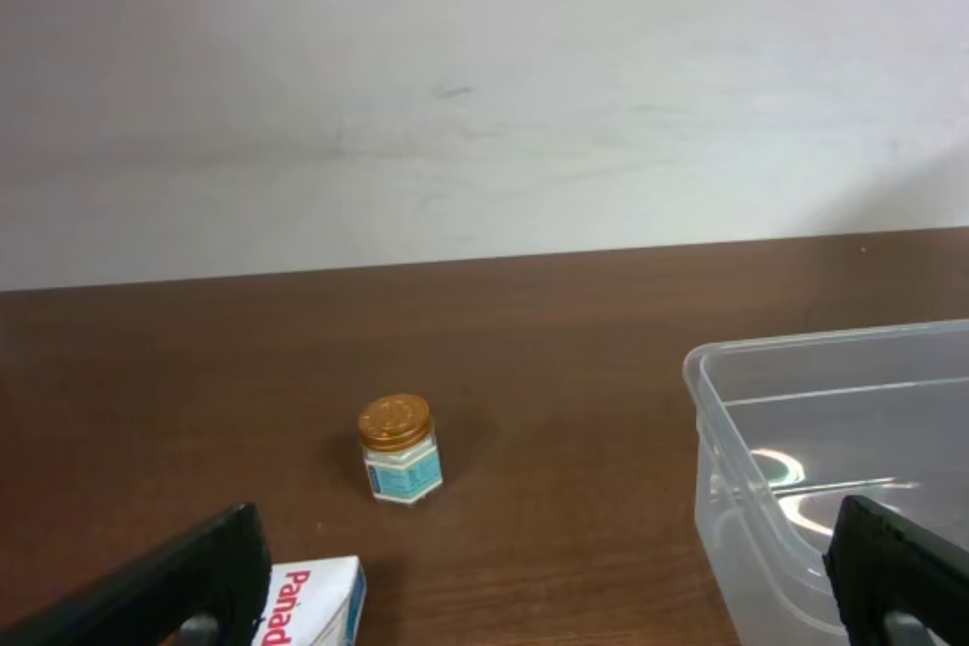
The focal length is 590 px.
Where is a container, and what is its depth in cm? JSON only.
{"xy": [395, 422], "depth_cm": 30.8}
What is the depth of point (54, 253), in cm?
58.3
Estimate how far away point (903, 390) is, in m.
0.295
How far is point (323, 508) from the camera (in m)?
0.324
